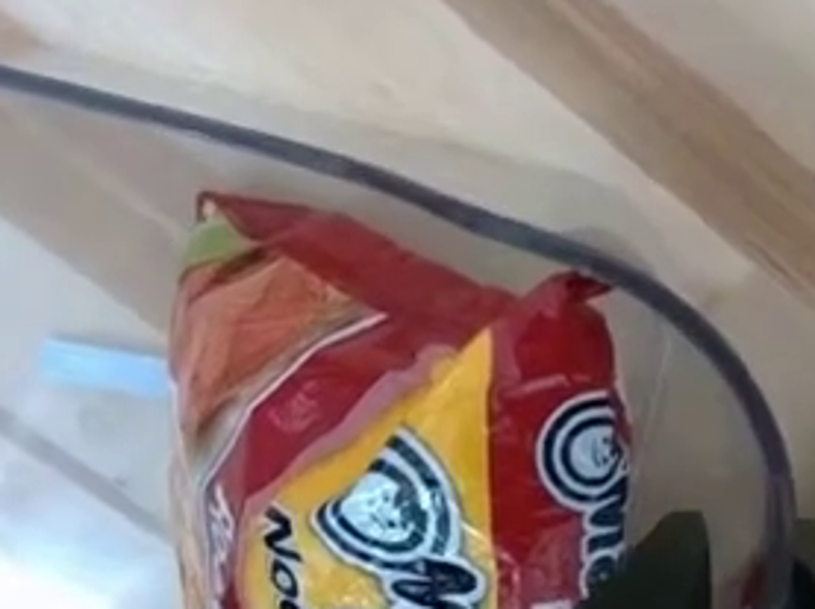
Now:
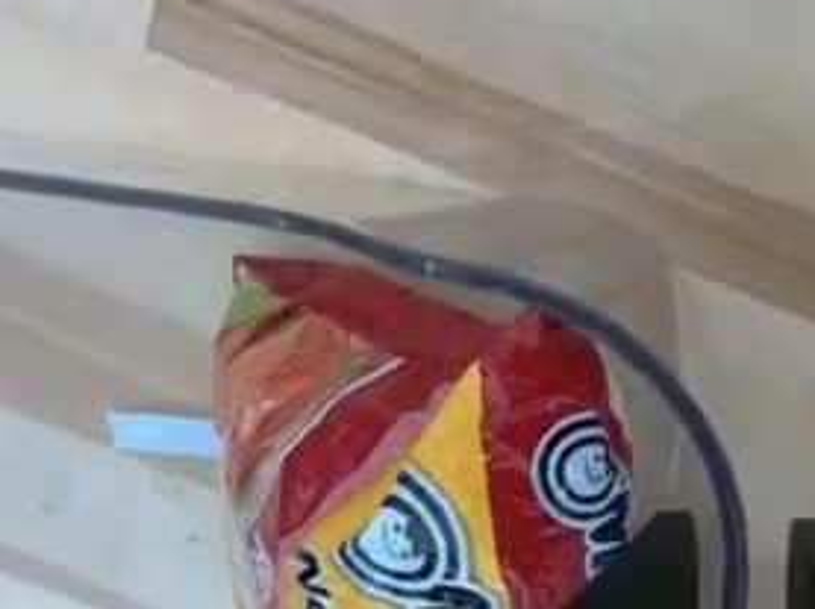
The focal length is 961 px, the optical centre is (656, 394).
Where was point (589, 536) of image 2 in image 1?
moved
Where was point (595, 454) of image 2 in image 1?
moved
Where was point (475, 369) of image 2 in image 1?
moved
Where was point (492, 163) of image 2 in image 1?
out of view
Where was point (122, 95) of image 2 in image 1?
out of view
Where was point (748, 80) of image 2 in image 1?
out of view
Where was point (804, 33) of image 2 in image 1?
out of view
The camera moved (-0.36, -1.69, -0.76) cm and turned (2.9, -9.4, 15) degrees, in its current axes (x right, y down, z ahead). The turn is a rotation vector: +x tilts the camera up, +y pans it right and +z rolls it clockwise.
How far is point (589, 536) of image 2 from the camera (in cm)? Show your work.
Same point in image 1: it moved, so can't triangulate
Estimated depth ~ 12.5 cm
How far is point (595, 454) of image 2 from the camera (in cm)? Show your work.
Same point in image 1: it moved, so can't triangulate
Estimated depth ~ 12.4 cm
